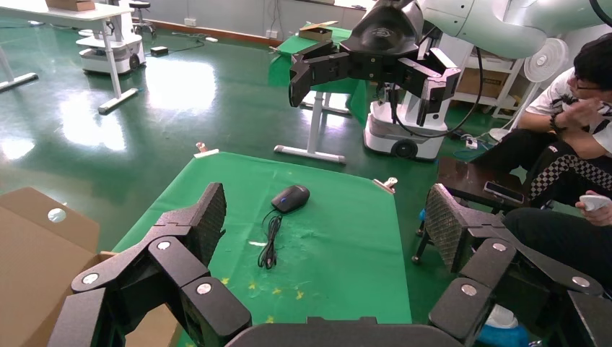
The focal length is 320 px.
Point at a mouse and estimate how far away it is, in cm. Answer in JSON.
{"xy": [289, 200], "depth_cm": 75.0}
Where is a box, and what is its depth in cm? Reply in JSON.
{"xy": [47, 249], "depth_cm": 47.0}
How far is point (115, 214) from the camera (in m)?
1.54
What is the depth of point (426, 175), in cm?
219.9
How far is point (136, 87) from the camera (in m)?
2.83
